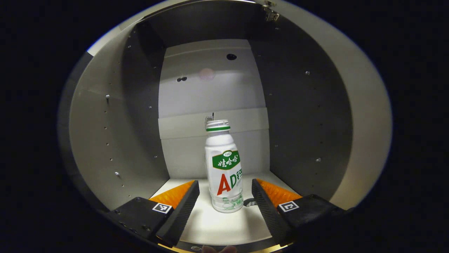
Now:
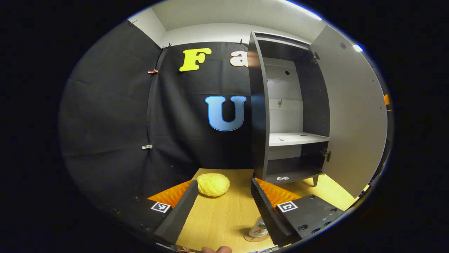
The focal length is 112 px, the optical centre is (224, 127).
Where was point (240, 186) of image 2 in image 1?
hidden
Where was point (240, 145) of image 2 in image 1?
hidden
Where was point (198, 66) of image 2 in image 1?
hidden
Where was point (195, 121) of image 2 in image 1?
hidden
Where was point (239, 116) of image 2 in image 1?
hidden
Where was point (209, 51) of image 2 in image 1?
hidden
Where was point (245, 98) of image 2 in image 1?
hidden
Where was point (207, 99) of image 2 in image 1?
hidden
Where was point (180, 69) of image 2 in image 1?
hidden
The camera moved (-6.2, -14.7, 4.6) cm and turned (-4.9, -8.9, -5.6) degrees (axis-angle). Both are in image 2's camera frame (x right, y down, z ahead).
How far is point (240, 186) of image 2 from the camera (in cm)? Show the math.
In image 1: hidden, so can't triangulate
Depth by eye ≈ 57.4 cm
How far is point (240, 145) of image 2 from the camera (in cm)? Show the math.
In image 1: hidden, so can't triangulate
Depth by eye ≈ 84.5 cm
